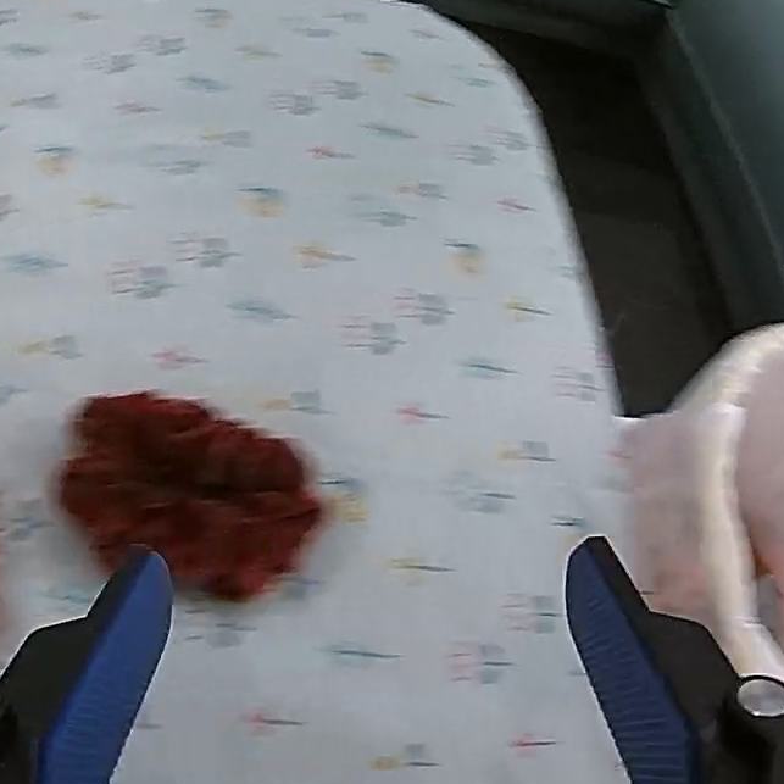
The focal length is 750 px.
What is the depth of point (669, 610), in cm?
28.3
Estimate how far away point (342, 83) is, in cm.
38.2
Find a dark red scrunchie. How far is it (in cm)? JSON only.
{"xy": [161, 472], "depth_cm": 23.9}
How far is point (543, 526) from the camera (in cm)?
29.0
